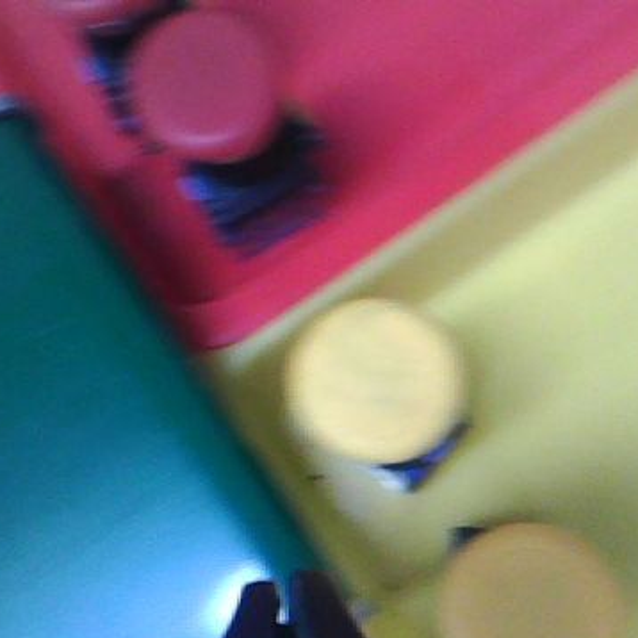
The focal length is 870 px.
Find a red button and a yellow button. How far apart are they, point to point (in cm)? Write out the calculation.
Red button: at (204, 97), depth ≈ 19.9 cm
Yellow button: at (531, 605), depth ≈ 18.4 cm
Offset across the image ≈ 13.2 cm
Depth offset = 19.9 - 18.4 = 1.5 cm
Total distance = √(offset across the image² + depth offset²) = √(13.2² + 1.5²) = 13.3 cm
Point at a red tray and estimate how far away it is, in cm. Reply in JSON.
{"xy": [425, 93], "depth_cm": 27.4}
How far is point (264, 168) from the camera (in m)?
0.234
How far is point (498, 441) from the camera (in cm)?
25.4
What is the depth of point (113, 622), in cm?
18.8
